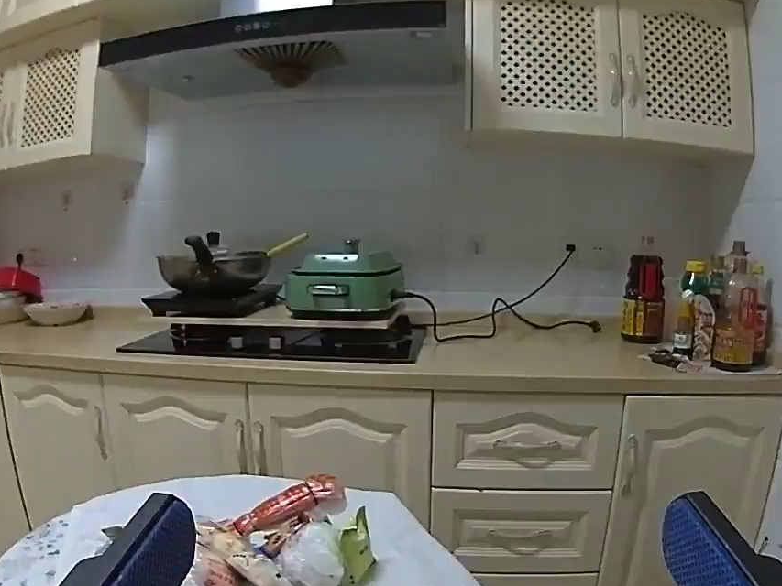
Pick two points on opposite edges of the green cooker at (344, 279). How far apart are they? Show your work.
True size ≈ 16.8 cm
Endpoints: (344, 245), (344, 317)
Size in the image = 317 - 245 = 72 px
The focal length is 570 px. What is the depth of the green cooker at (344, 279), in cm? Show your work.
Depth = focal length × true size / size in the image = 570 × 16.8 / 72 = 133.0 cm
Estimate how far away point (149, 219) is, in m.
1.73
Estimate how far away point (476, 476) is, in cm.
117.6
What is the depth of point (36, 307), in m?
1.62
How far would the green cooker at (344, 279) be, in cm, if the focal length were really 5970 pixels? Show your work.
Depth = focal length × true size / size in the image = 5970 × 16.8 / 72 = 1393.0 cm
